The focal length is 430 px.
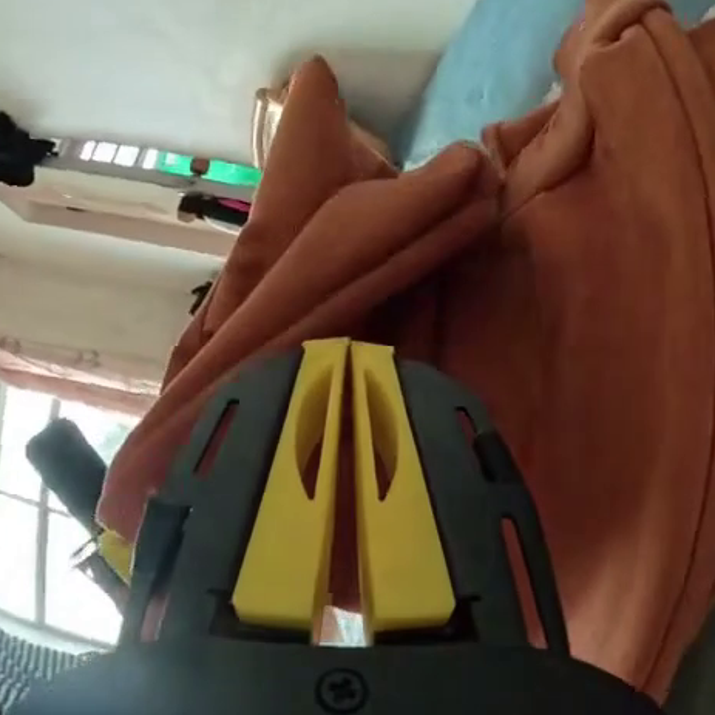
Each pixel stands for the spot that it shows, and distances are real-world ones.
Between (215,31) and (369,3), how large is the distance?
0.305m

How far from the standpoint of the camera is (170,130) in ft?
3.361

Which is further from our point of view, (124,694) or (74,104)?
(74,104)

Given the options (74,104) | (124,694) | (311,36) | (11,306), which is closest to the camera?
(124,694)

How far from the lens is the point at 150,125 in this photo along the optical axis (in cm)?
100.8

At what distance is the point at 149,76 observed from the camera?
78.6cm

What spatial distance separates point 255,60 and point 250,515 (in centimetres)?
92.0

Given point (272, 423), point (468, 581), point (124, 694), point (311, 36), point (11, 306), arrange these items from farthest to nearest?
point (11, 306) > point (311, 36) > point (272, 423) > point (468, 581) > point (124, 694)

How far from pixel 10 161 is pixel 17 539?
3468mm

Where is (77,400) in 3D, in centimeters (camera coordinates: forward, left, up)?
(293.3, 217.7, -33.7)

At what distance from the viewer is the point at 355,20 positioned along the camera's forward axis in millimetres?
596

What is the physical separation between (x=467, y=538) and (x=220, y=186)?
1.412 metres

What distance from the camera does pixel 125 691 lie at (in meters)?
0.041

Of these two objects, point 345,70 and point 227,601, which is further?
point 345,70

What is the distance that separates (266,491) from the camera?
76 millimetres

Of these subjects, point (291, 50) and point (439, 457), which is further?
point (291, 50)

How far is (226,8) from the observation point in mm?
588

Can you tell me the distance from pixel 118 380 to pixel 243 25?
298.7cm

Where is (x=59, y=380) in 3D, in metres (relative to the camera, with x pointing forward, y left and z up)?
(2.928, 2.358, -0.183)

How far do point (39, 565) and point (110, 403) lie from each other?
5.714 ft

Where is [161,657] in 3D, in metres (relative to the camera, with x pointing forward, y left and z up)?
(0.045, 0.026, -0.040)

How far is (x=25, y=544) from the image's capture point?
2908 millimetres

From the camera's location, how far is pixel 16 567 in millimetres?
2847
